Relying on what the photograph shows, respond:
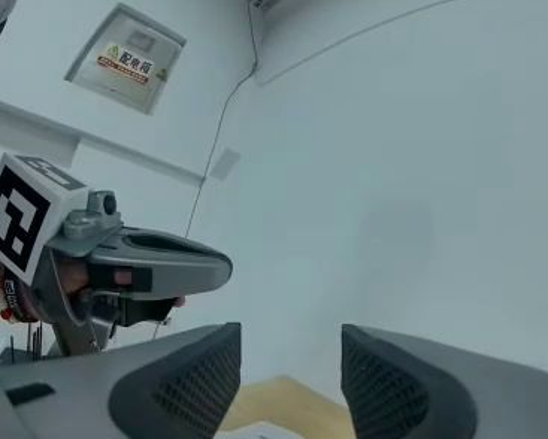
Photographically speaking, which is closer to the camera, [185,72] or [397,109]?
[397,109]

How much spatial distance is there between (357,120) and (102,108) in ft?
3.75

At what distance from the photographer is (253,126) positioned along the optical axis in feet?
4.03

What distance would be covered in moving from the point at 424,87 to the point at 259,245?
851 mm

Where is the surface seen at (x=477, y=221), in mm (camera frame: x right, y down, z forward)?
(480, 10, 420)

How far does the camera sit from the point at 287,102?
1.05 metres

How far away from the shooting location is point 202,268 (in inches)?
6.86

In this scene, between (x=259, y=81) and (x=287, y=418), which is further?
(x=259, y=81)

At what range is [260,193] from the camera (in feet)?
3.38

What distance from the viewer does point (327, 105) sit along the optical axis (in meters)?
0.85

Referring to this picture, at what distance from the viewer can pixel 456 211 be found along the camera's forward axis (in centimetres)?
46.1

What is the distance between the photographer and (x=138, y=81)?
3.225 feet

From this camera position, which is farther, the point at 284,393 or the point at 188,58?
the point at 188,58

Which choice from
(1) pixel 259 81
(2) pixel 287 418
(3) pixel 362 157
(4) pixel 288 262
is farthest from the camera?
(1) pixel 259 81

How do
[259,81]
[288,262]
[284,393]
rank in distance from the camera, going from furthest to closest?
1. [259,81]
2. [288,262]
3. [284,393]

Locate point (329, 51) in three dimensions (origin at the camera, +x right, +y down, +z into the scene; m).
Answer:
(0.260, -0.818, 0.918)

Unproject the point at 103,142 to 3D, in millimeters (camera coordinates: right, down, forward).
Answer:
(-811, -355, 904)

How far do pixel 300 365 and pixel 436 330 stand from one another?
43.1cm

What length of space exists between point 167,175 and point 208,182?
0.23 meters

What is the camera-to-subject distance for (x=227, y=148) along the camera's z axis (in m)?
1.20

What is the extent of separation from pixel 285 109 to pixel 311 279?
811 millimetres

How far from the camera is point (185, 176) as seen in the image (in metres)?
1.20

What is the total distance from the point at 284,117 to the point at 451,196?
0.82 m
